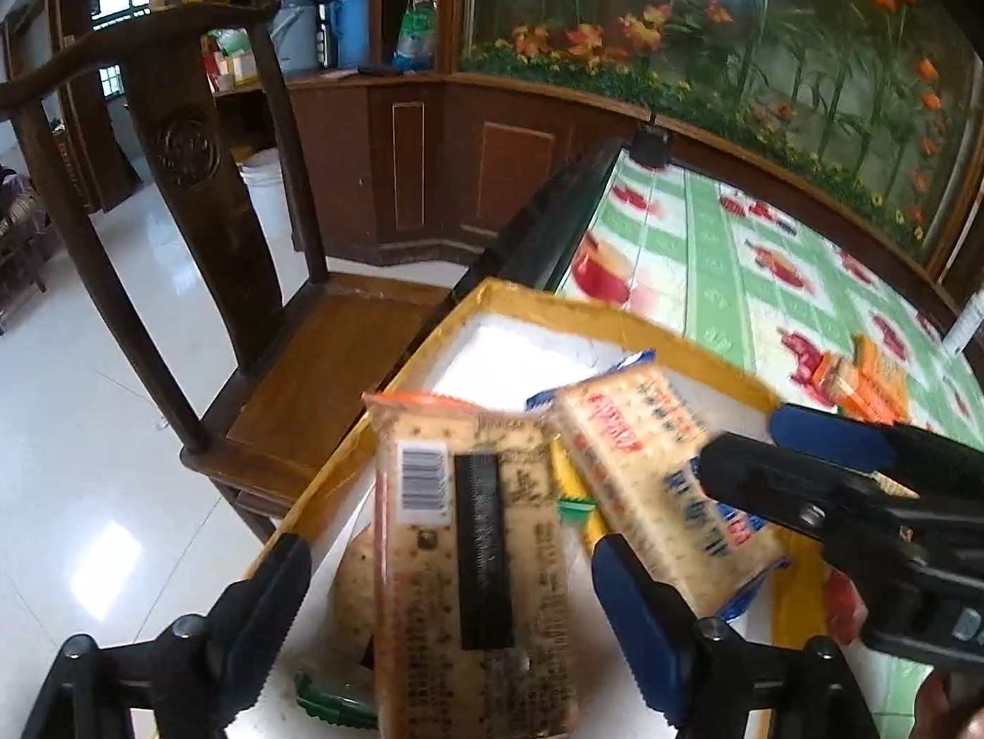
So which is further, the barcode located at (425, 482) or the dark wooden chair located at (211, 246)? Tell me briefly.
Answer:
The more distant is the dark wooden chair.
